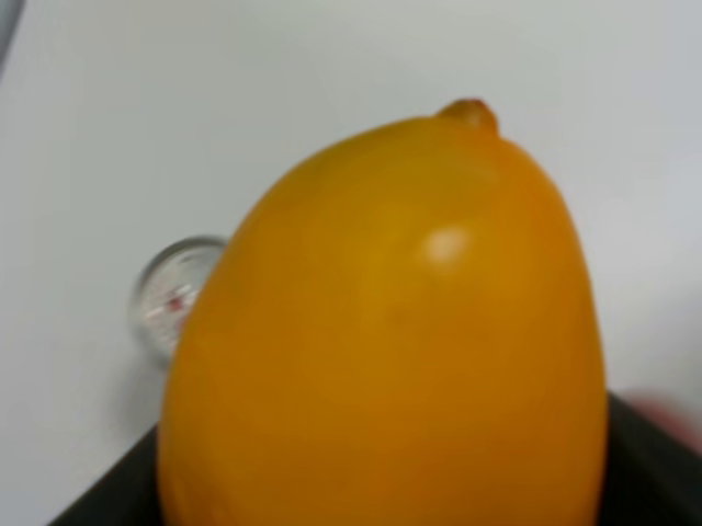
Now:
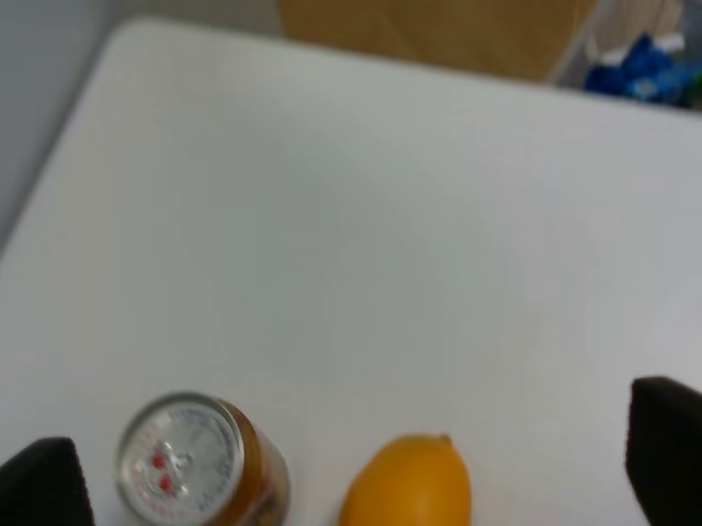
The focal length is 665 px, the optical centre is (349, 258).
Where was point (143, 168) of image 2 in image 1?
[117, 68]
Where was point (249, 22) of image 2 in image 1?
out of view
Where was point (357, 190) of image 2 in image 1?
[337, 56]
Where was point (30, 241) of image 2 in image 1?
[21, 158]
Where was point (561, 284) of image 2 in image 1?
[547, 113]
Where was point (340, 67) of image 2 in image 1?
out of view
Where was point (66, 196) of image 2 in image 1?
[46, 108]
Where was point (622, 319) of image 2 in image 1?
[607, 135]
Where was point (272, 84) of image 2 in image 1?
out of view
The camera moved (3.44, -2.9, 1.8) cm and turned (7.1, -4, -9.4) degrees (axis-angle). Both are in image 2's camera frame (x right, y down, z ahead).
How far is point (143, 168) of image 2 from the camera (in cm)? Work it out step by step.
In image 1: (117, 68)
Lens distortion: small
With the camera's turn undone = (117, 68) rotated by (-7.1, 4, 9.4) degrees = (199, 127)
Shift in x = 199 − 143 = 56 px
Pixels from centre = 199 − 349 = -150 px
Depth = (focal length × move right − pixels from centre × move ahead) ÷ shift = (665 × 3.44 − (-150) × 1.8) ÷ 56 = (2287.6 − (-270)) ÷ 56 = 2557.6 ÷ 56 = 45.7 cm
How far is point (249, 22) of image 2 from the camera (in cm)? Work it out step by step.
In image 1: out of view, so can't triangulate
Depth by eye ≈ 61.6 cm
